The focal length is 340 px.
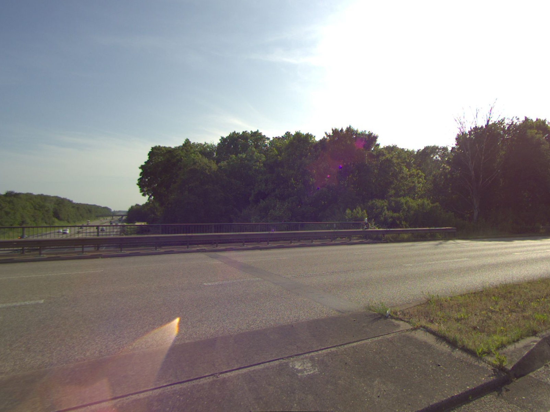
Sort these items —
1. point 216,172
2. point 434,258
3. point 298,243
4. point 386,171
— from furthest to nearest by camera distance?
point 216,172, point 386,171, point 298,243, point 434,258

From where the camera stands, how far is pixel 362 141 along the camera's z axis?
104 feet

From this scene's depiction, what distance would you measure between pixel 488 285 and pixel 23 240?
1428 centimetres

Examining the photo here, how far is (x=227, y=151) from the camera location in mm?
75107

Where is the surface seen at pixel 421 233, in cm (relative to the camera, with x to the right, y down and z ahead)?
(984, 182, 2221)

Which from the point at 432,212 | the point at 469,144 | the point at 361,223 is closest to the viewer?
the point at 361,223

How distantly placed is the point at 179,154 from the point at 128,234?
210 ft

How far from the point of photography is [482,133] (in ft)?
112

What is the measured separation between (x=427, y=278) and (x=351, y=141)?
80.6 feet

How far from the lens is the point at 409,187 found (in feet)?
111

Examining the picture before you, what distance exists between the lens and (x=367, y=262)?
989 centimetres

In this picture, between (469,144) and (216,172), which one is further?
(216,172)

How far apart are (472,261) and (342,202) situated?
17.5 meters

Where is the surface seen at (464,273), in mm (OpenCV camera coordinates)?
(4443, 1518, 7676)

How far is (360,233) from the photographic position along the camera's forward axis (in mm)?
21603

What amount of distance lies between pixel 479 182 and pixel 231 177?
1501 inches

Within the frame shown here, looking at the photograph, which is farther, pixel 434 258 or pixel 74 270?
pixel 434 258

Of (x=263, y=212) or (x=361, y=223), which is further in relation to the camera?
(x=263, y=212)

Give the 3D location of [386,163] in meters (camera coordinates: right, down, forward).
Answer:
(10.42, -3.77, 30.99)

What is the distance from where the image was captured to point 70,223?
14215mm

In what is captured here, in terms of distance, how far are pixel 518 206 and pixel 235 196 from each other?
49032 mm

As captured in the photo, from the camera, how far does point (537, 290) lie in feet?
17.2

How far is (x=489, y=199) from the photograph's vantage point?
122 feet
